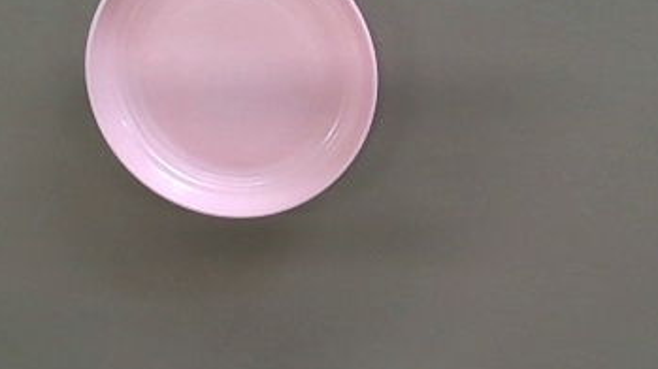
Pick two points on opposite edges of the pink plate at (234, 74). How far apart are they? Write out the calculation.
Actual size ≈ 19.8 cm
Edge pixels: (87, 73), (376, 73)
Apparent size = 376 - 87 = 289 px
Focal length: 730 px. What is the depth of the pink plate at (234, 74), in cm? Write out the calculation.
Depth = focal length · actual size / apparent size = 730 · 19.8 / 289 = 50.0 cm
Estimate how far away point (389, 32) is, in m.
0.508
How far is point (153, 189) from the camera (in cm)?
52.7
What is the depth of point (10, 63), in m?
0.516
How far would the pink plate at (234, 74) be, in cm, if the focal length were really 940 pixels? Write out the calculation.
Depth = focal length · actual size / apparent size = 940 · 19.8 / 289 = 64.4 cm
